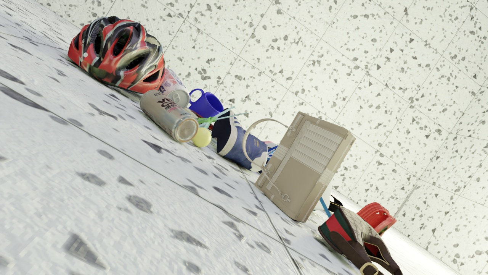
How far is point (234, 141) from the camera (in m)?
0.83
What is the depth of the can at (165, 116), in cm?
65.7
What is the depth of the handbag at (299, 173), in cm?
66.3
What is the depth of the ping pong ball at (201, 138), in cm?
70.5
